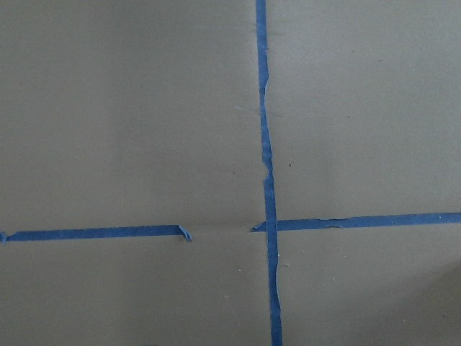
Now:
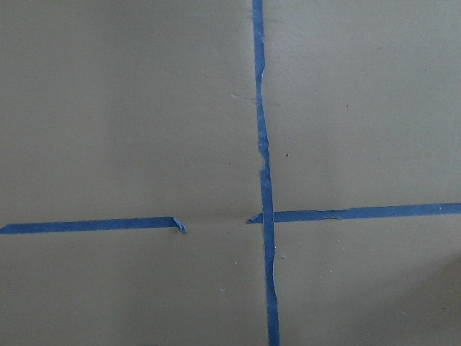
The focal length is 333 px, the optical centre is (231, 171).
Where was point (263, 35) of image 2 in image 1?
[267, 48]
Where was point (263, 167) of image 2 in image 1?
[266, 177]
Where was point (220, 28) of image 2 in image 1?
[225, 41]
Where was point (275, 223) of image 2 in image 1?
[278, 232]
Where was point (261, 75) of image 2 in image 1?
[264, 87]
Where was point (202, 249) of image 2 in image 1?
[206, 257]
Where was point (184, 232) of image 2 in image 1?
[190, 240]
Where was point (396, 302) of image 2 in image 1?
[397, 309]
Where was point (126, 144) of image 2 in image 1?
[133, 154]
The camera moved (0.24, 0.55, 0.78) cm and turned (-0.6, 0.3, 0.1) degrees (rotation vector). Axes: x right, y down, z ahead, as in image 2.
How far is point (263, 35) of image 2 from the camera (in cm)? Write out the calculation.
Match in image 1: (267, 48)
Lens distortion: small
Corrected for the turn = (267, 48) rotated by (0.6, -0.3, -0.1) degrees = (265, 44)
Disparity in y = 44 - 35 = 9 px, too small to triangulate
Depth: about 32.8 cm
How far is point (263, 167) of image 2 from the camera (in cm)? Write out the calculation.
Match in image 1: (266, 177)
Lens distortion: small
Corrected for the turn = (266, 177) rotated by (0.6, -0.3, -0.1) degrees = (264, 173)
Disparity in y = 173 - 167 = 6 px, too small to triangulate
Depth: about 31.6 cm
